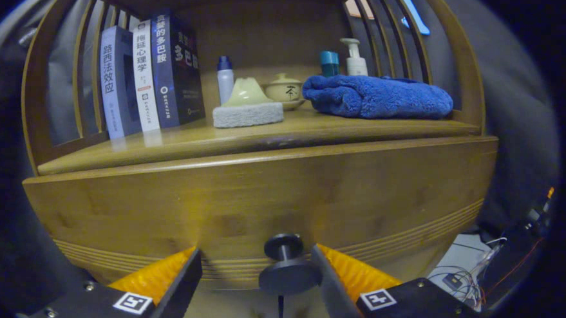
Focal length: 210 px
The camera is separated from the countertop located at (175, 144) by 5 inches.
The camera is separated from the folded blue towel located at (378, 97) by 7 inches.
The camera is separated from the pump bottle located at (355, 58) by 15 inches.
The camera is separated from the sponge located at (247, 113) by 7 inches.
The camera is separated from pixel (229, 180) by 5 inches.
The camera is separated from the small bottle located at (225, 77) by 14 inches.
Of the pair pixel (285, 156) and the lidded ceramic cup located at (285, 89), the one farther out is the lidded ceramic cup located at (285, 89).
